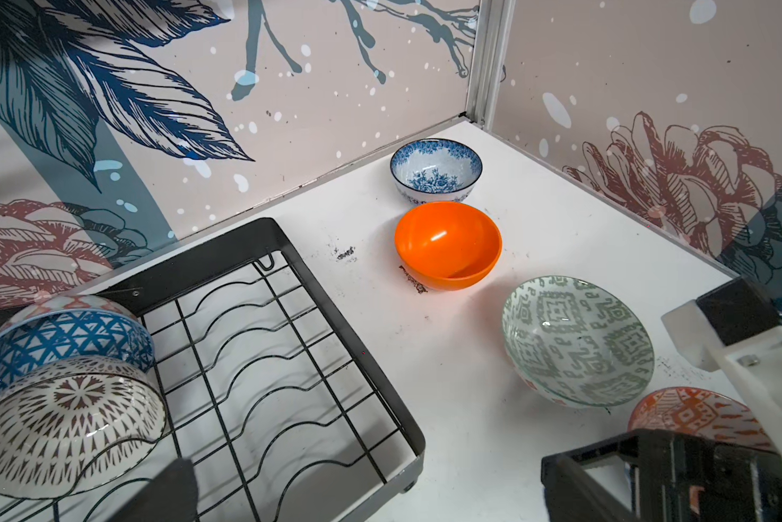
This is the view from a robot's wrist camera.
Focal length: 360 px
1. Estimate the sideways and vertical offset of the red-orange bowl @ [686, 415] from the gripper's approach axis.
0.235 meters to the right and 0.121 meters down.
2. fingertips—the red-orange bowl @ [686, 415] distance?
0.293 meters.
